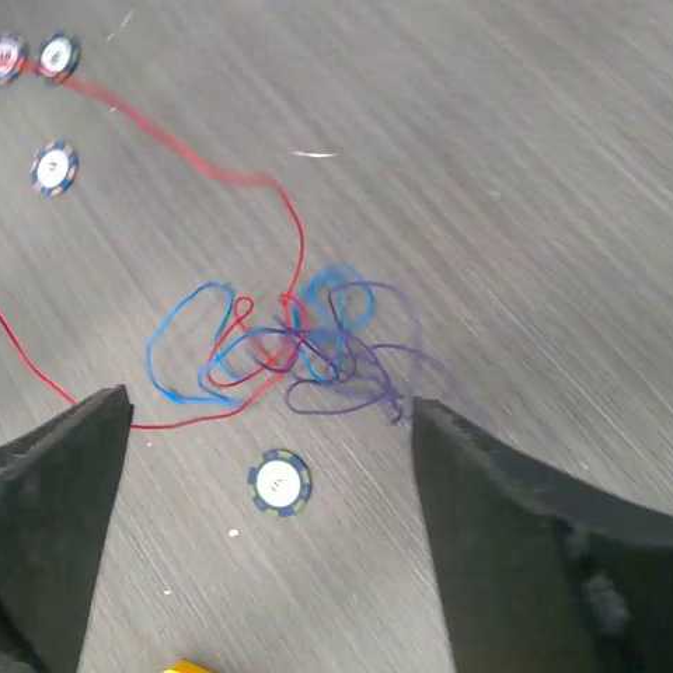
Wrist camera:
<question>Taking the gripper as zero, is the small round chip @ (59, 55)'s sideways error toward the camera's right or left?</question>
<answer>Left</answer>
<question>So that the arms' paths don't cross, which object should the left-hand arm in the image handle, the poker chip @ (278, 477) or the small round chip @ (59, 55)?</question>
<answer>The small round chip</answer>
